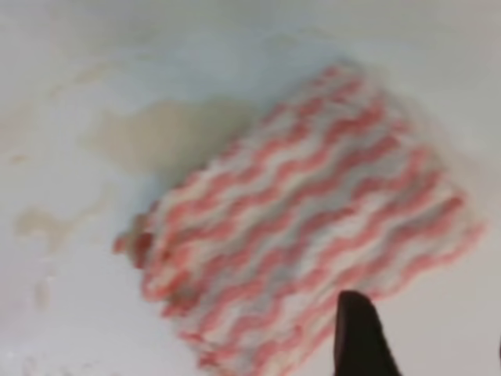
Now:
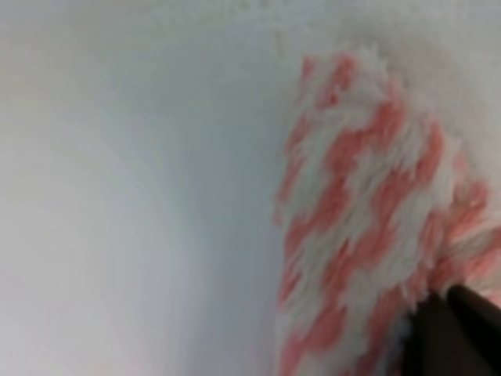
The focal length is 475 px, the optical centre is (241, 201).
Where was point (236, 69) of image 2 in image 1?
[283, 23]
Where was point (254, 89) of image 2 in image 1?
[298, 34]
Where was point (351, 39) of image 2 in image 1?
out of view
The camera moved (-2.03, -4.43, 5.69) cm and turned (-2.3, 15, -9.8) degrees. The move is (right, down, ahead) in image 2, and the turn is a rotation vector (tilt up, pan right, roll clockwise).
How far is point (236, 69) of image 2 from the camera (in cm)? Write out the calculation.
Same point in image 1: (283, 23)
Lens distortion: small
Corrected for the turn = (283, 23) rotated by (2.3, -15, 9.8) degrees = (190, 0)
Shift in y = 0 - 69 = -69 px
Pixels from centre = 0 - 201 = -201 px
Depth = (focal length · move down - pixels from centre · move ahead) / shift = (475 · (-4.43) - (-201) · 5.69) / (-69) = (-2104.25 - (-1143.69)) / (-69) = -960.56 / (-69) = 13.9 cm
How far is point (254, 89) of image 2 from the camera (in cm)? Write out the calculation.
Same point in image 1: (298, 34)
Lens distortion: small
Corrected for the turn = (298, 34) rotated by (2.3, -15, 9.8) degrees = (203, 15)
Shift in y = 15 - 89 = -74 px
Pixels from centre = 15 - 201 = -186 px
Depth = (focal length · move down - pixels from centre · move ahead) / shift = (475 · (-4.43) - (-186) · 5.69) / (-74) = (-2104.25 - (-1058.34)) / (-74) = -1045.91 / (-74) = 14.1 cm
